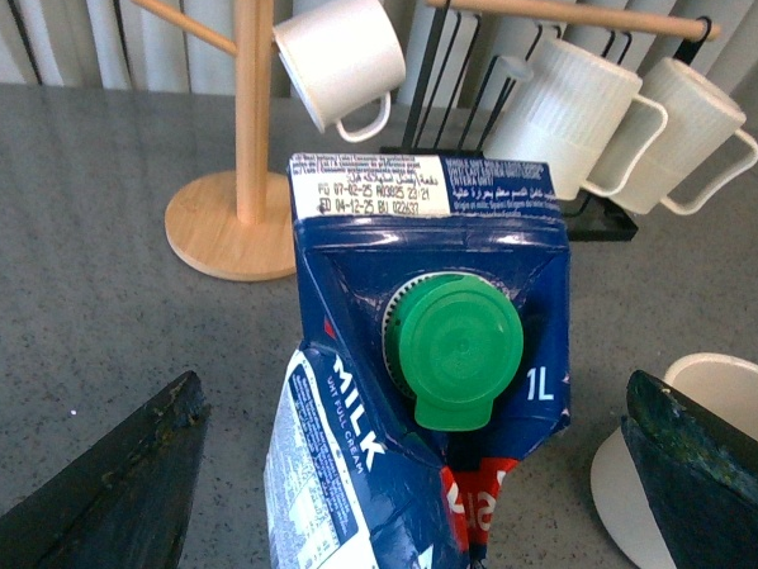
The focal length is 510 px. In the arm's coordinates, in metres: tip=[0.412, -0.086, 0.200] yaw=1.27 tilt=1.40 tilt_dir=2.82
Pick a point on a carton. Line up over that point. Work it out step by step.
Carton: at (431, 290)
Where the gripper would land: (402, 388)
Offset right in the image ≈ 0.004 m
Offset up in the image ≈ 0.015 m
Image right, in the arm's axes = (cos(yaw), sin(yaw)) = (cos(1.27), sin(1.27)) = (0.296, 0.955)
Image up, in the arm's axes = (-sin(yaw), cos(yaw)) = (-0.955, 0.296)
Move = offset right · image right + offset up · image up = 0.004 · (0.296, 0.955) + 0.015 · (-0.955, 0.296) = (-0.013, 0.008) m
Target = tip + move = (0.412, -0.086) + (-0.013, 0.008) = (0.399, -0.078) m
Length of the move = √((-0.013)² + 0.008²) = 0.015 m
Lined up before moving (within 0.02 m)? 0.015 < 0.02, so yes
